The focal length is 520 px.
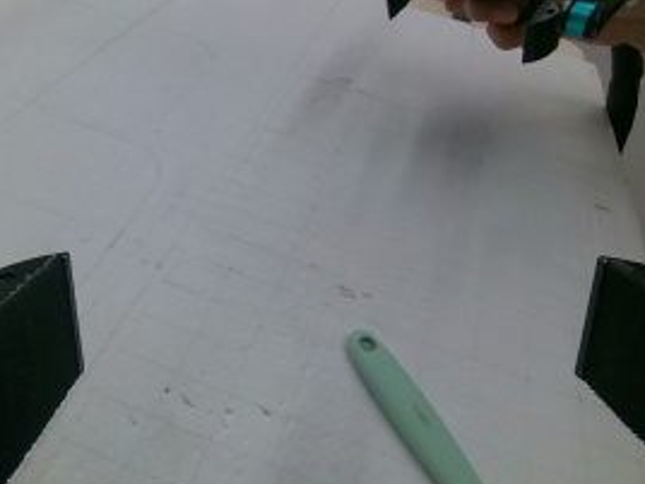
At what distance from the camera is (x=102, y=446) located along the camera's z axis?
7.00 inches

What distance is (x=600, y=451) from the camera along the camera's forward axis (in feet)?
0.741

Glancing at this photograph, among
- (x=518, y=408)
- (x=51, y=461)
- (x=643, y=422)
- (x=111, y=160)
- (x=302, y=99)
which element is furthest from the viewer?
(x=302, y=99)

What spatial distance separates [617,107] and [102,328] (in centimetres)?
42.5

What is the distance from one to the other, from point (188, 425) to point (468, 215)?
20.2cm

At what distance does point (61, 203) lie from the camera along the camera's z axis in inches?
9.83

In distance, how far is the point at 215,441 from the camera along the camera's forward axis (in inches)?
7.45

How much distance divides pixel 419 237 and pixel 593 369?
19.7cm

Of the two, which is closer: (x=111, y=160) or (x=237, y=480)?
(x=237, y=480)

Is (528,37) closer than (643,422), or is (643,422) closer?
(643,422)

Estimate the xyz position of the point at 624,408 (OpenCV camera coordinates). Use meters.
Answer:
(0.049, 0.027, 0.090)

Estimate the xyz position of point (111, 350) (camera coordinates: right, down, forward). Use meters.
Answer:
(-0.085, 0.044, 0.204)

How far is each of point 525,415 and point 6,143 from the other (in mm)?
292

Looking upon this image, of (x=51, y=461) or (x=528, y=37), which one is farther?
(x=528, y=37)

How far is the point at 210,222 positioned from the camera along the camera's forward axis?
26.5 cm

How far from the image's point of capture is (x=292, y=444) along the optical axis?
0.196 m

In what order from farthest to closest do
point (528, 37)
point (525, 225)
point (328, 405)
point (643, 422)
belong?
1. point (525, 225)
2. point (528, 37)
3. point (328, 405)
4. point (643, 422)

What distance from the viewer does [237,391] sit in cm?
20.5

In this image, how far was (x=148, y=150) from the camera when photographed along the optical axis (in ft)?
0.957

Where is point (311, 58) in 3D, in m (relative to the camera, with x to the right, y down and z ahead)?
(-0.009, -0.142, 0.406)

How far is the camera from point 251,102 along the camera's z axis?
0.349 metres

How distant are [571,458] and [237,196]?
19.6 cm

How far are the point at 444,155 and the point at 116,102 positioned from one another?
0.214 meters
